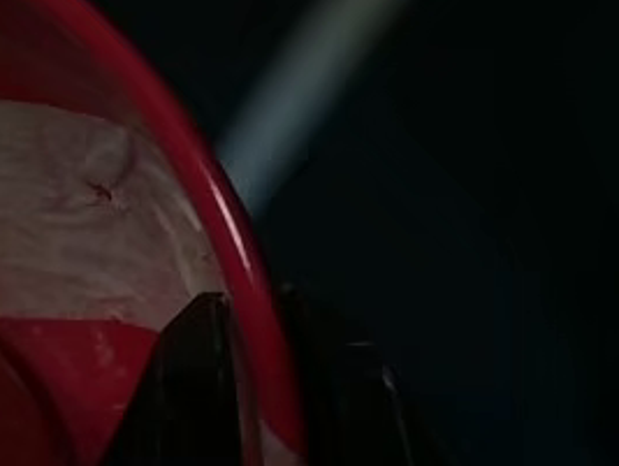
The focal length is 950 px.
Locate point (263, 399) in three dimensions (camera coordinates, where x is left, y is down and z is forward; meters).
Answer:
(0.004, 0.014, 0.081)

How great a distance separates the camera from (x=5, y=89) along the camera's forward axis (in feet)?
0.376

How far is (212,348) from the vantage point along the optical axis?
8.2cm

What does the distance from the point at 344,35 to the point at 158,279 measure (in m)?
0.554

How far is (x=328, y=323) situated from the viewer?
0.085 m

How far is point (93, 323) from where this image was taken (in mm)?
129

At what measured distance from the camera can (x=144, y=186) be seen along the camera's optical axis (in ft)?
0.375

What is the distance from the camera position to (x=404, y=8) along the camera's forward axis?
0.664 metres

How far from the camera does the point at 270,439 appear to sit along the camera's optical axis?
80 mm

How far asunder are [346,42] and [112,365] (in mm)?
550

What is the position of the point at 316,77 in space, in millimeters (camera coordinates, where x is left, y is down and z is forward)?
(-4, -107, 654)

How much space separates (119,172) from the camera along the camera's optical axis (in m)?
0.115

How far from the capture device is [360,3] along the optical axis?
0.657 m

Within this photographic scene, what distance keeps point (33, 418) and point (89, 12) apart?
6.5 centimetres

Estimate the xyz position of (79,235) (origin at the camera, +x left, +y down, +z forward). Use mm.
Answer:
(31, 0, 124)
